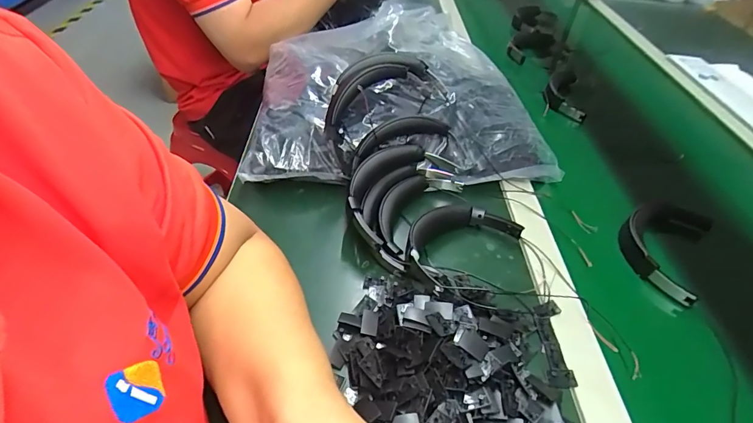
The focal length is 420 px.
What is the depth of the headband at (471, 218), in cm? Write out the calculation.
Edges: (417, 280), (510, 220)
Real size ~ 12.0 cm
Apparent size = sqrt((510 - 417)**2 + (280 - 220)**2) = 111 px
Distance from the camera = focal length * real size / apparent size = 420 * 12.0 / 111 = 45.4 cm
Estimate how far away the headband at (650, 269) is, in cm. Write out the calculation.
Edges: (693, 211), (674, 301)
Real size ~ 11.0 cm
Apparent size = sqrt((693 - 674)**2 + (301 - 211)**2) = 92 px
Distance from the camera = focal length * real size / apparent size = 420 * 11.0 / 92 = 50.2 cm
